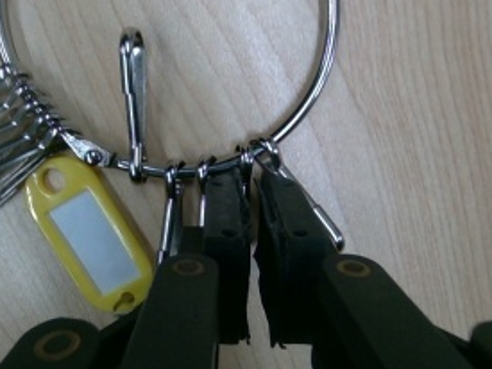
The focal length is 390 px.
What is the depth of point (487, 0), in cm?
10.3
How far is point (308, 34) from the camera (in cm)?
10.3
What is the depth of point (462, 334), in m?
0.12
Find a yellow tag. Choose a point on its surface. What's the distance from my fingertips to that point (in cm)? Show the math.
Where the fingertips would meet: at (246, 203), depth ≈ 11.2 cm
Yellow tag: at (99, 249), depth ≈ 10.8 cm
Ahead = object depth - fingertip depth = 10.8 - 11.2 = -0.4 cm
Right of the fingertips ≈ -4.1 cm
Down from the fingertips ≈ 1.3 cm
Total distance = sqrt(ahead^2 + right^2 + down^2) = sqrt((-0.4)^2 + (-4.1)^2 + 1.3^2) = 4.3 cm
